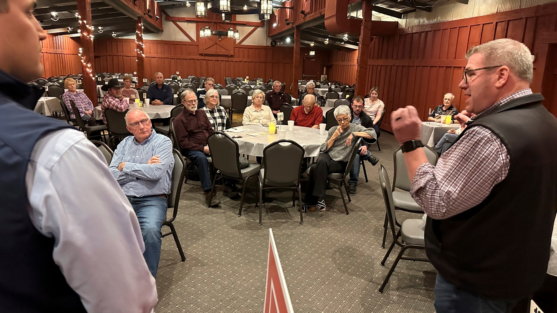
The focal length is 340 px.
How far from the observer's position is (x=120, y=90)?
561 cm

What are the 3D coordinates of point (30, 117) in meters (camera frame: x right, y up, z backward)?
(-0.43, 0.07, -0.59)

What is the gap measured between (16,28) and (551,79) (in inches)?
275

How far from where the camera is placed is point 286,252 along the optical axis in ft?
10.1

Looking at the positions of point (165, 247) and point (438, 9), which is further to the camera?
point (438, 9)

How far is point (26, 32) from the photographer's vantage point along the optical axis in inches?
24.4

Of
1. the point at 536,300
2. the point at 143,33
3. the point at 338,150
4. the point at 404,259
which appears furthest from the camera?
the point at 143,33

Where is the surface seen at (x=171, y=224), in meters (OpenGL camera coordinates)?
(-0.86, -0.54, -2.70)

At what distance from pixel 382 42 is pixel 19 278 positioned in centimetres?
1099

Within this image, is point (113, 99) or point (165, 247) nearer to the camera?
point (165, 247)

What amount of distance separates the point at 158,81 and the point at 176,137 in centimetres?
380

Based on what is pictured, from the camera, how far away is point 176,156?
288 centimetres

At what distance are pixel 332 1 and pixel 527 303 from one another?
8807 mm

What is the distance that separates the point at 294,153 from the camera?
349 centimetres

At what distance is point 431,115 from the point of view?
6.42m

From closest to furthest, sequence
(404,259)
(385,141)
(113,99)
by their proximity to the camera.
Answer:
1. (404,259)
2. (113,99)
3. (385,141)

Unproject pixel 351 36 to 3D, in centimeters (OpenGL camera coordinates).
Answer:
(311, 510, -1441)

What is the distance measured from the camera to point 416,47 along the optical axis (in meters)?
8.78

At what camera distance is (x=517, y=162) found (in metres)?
1.15

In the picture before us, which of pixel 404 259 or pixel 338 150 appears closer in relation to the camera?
pixel 404 259

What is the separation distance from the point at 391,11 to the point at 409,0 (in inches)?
71.3

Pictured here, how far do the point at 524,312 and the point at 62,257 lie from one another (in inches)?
110

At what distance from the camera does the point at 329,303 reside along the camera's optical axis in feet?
7.99
